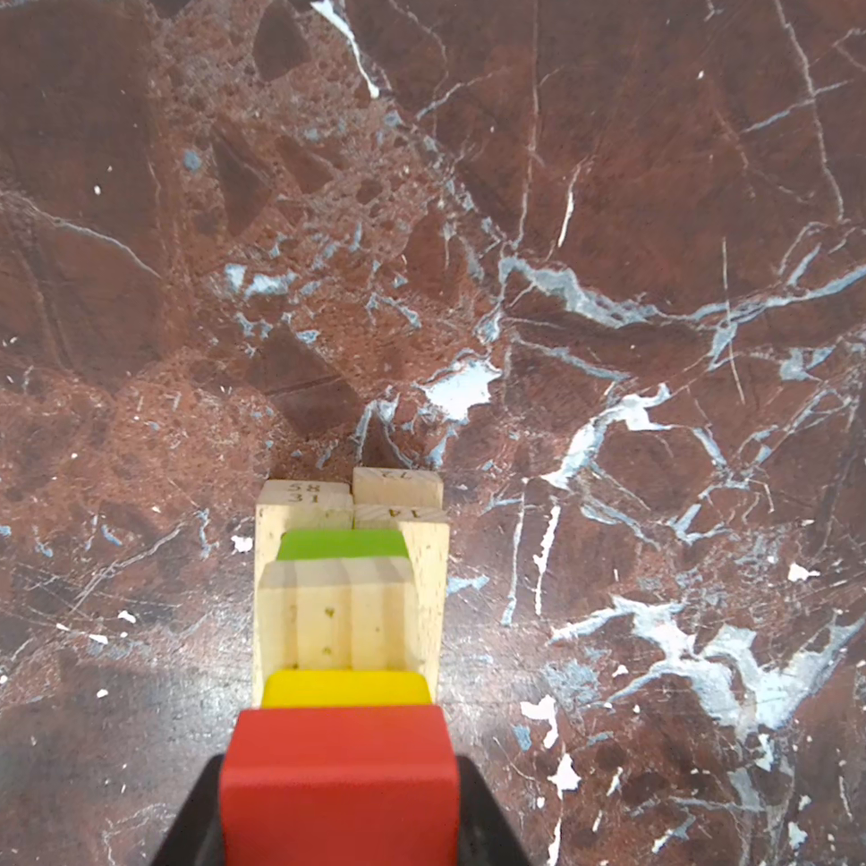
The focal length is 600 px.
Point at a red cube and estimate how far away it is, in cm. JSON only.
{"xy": [340, 782], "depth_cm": 7.5}
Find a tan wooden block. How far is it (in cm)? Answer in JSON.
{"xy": [394, 488], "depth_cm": 16.6}
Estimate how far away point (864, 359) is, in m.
0.18
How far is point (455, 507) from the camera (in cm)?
18.2
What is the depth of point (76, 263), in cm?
16.9
